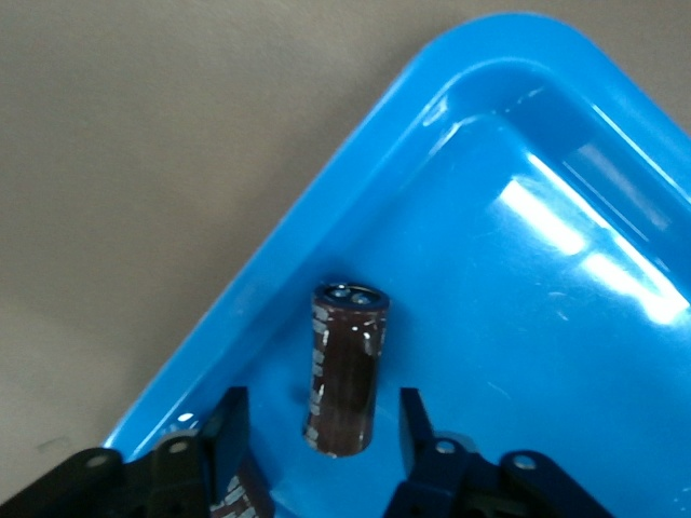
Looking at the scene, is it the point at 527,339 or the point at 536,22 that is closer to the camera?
the point at 536,22

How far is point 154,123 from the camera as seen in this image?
16.3 centimetres

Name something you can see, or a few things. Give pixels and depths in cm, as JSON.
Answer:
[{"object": "capacitor", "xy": [348, 367], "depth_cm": 14.5}, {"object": "blue tray", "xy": [540, 324], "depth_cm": 16.6}]

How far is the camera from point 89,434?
0.204m

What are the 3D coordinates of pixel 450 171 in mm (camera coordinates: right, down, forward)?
(37, -34, 153)

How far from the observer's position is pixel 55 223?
0.177 metres

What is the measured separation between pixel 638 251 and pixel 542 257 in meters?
0.035

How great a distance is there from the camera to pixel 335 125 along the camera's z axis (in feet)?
0.513

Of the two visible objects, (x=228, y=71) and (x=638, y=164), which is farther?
(x=228, y=71)

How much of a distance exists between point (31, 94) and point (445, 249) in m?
0.174

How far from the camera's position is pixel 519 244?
0.520 ft

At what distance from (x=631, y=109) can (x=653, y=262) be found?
68 mm

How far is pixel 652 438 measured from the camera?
174mm

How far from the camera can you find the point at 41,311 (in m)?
0.189

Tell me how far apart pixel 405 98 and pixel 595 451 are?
6.54 inches

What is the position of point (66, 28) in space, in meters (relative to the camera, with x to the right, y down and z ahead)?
(-0.106, -0.089, 0.157)

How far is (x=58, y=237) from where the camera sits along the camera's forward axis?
0.179 metres

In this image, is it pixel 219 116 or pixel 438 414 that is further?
pixel 438 414
